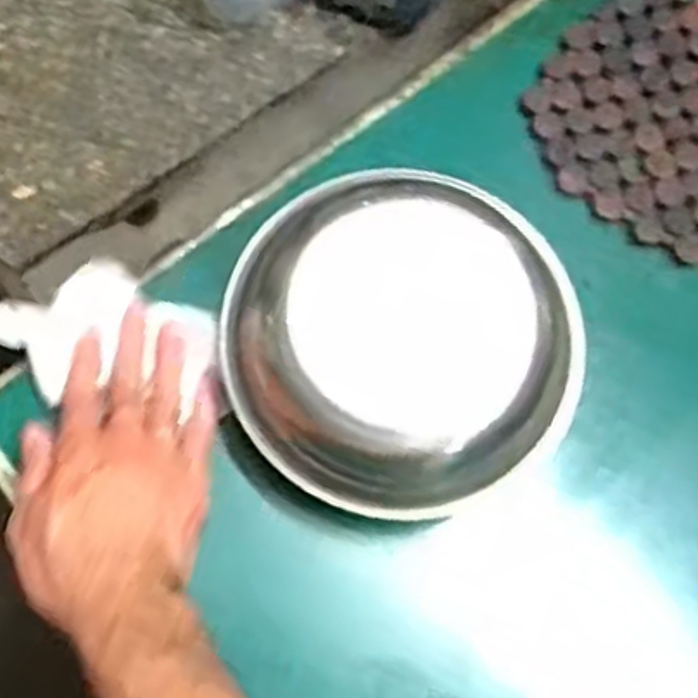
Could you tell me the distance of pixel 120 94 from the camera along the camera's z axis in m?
0.665

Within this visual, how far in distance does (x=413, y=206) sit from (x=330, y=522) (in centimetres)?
17.8

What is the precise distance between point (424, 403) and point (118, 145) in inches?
11.10

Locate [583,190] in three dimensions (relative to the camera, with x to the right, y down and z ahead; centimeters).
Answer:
(14.0, -9.6, 63.6)

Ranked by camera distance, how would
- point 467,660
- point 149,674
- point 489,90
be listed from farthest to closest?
point 489,90, point 467,660, point 149,674

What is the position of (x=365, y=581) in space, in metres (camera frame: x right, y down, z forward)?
(0.008, 0.124, 0.565)

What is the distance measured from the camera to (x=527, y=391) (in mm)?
511

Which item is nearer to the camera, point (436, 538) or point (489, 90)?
point (436, 538)

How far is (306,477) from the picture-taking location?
1.808ft

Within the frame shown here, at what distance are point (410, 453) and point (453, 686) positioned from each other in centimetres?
13.2

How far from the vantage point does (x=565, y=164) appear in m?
0.637

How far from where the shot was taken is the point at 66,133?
25.85 inches

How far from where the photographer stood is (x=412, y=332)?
515mm

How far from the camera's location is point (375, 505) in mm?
547

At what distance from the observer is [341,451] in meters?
0.530

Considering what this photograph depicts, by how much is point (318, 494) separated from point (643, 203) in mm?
267

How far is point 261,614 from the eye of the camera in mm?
553

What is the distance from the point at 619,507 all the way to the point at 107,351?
297 millimetres

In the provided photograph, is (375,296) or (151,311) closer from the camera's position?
(375,296)

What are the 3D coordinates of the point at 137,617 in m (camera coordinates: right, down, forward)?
(-0.096, 0.121, 0.466)

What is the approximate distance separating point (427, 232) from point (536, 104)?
18.2 centimetres

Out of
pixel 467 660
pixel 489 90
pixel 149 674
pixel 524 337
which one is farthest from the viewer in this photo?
pixel 489 90

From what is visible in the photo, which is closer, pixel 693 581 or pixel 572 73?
pixel 693 581
